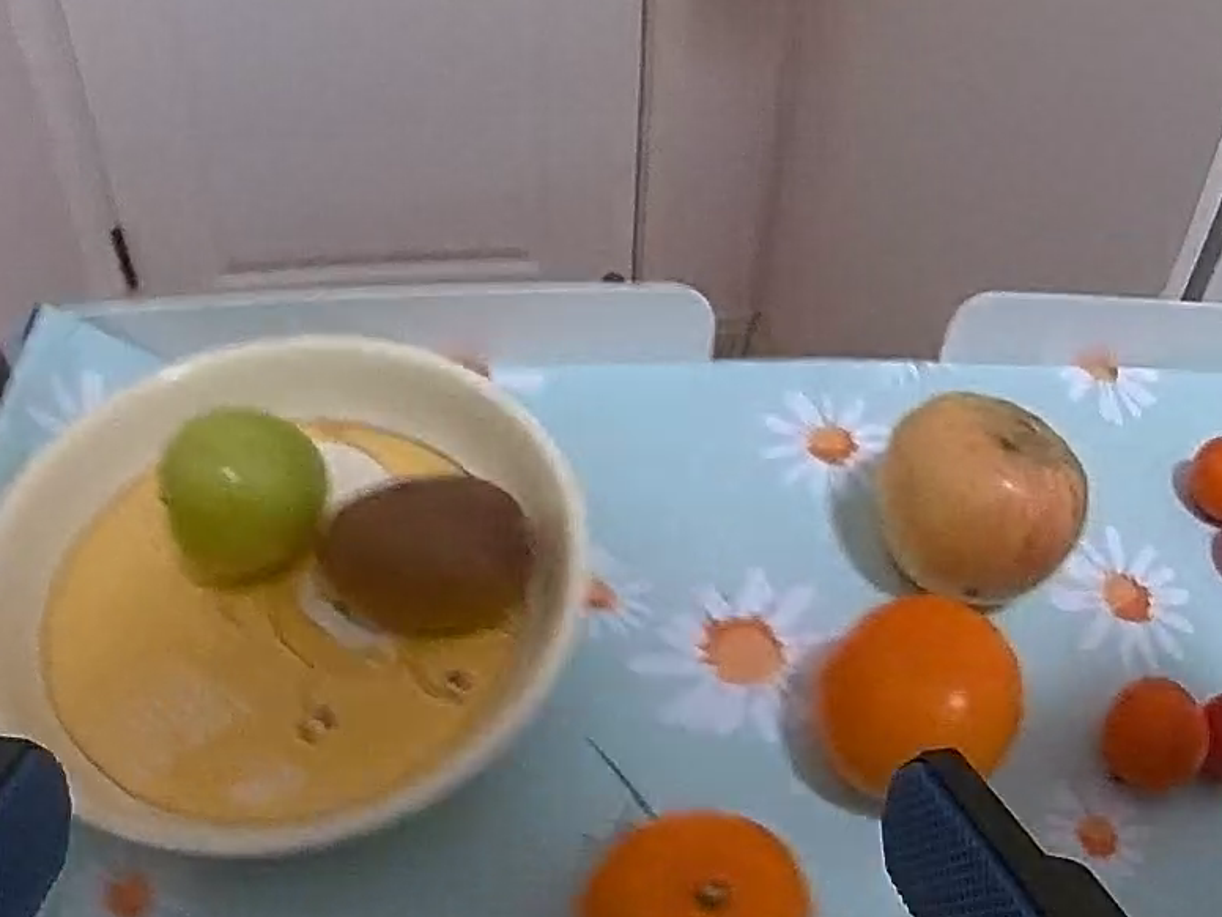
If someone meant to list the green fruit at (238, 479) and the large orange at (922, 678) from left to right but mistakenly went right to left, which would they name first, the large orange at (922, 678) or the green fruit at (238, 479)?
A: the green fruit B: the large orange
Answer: B
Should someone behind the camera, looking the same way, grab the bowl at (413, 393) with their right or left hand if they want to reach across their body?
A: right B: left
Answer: A
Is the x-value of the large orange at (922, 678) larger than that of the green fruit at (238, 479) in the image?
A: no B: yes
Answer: B
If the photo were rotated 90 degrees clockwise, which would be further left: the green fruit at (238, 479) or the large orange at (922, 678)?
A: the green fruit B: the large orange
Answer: B
